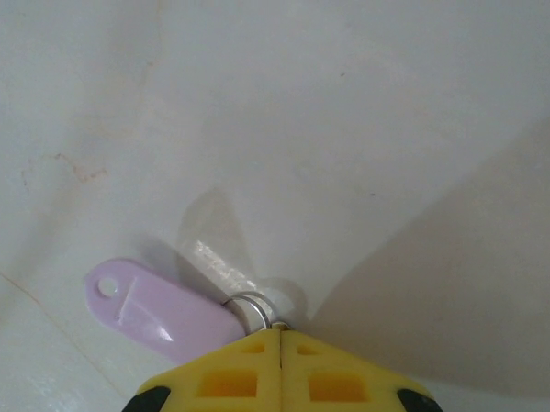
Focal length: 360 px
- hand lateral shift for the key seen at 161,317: 37 millimetres left
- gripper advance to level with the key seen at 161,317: 15 millimetres
